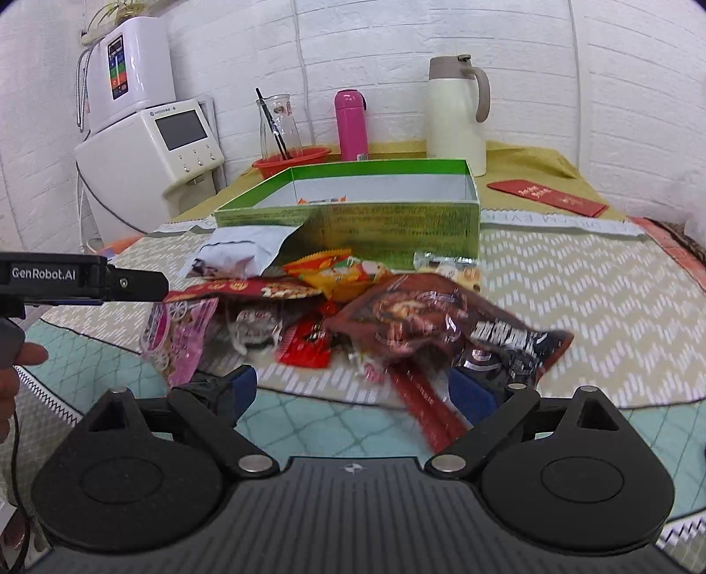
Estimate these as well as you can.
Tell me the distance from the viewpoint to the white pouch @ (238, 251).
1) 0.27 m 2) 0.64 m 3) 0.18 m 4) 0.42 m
1
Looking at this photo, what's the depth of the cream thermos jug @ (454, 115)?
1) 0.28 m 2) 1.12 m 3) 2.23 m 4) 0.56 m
4
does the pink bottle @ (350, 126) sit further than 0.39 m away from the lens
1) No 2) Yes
2
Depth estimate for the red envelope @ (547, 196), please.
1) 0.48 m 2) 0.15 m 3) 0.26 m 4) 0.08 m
1
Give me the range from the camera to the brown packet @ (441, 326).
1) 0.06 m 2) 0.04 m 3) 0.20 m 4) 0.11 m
3
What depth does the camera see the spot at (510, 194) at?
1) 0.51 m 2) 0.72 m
1
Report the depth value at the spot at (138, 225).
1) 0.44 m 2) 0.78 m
2
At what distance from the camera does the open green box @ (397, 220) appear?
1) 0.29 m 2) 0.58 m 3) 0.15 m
1
